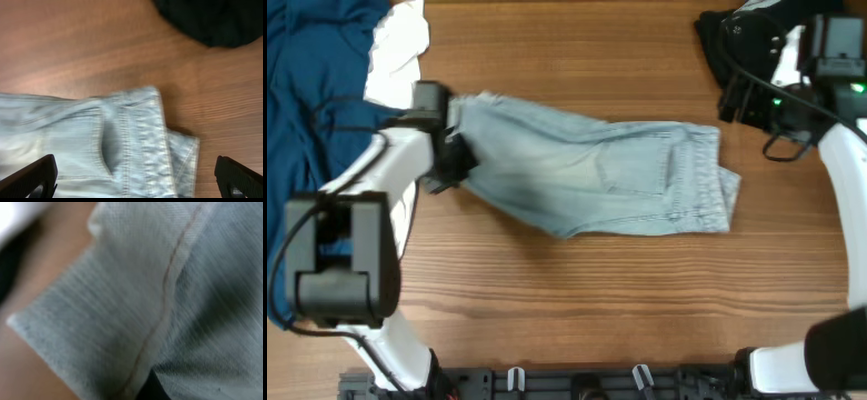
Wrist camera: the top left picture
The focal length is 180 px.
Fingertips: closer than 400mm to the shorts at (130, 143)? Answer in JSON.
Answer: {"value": true}
